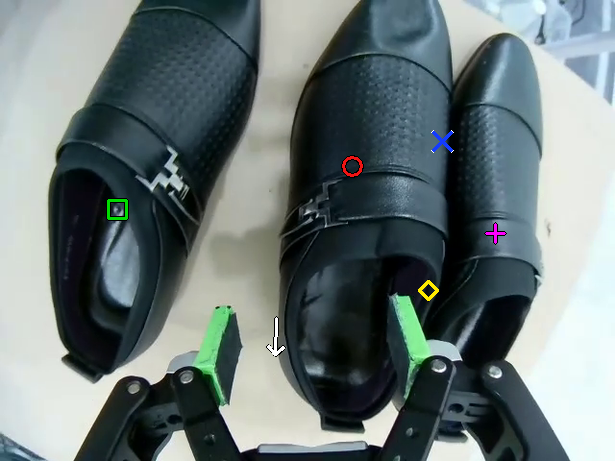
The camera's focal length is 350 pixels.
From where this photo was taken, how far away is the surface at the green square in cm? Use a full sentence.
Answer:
The surface at the green square sits 19.3 centimetres from the camera.
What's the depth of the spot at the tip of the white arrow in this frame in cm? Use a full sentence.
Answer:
The spot at the tip of the white arrow appears at a camera distance of 26.5 centimetres.
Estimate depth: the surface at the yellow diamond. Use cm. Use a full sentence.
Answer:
Measured from the camera, the surface at the yellow diamond is 15.6 centimetres away.
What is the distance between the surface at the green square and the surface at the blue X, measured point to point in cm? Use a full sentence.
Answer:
The surface at the green square and the surface at the blue X sit about 19.4 centimetres from each other.
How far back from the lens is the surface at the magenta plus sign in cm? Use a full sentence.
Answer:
Measured from the camera, the surface at the magenta plus sign is 16.1 centimetres away.
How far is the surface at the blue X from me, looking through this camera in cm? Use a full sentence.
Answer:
From the viewpoint of this photo, the surface at the blue X is 17.3 centimetres away.
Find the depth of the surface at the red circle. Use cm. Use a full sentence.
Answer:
In this image, the depth of the surface at the red circle is roughly 16.3 centimetres.
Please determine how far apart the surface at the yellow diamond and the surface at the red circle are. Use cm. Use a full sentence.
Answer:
Going straight from the surface at the yellow diamond to the surface at the red circle covers 6.9 centimetres.
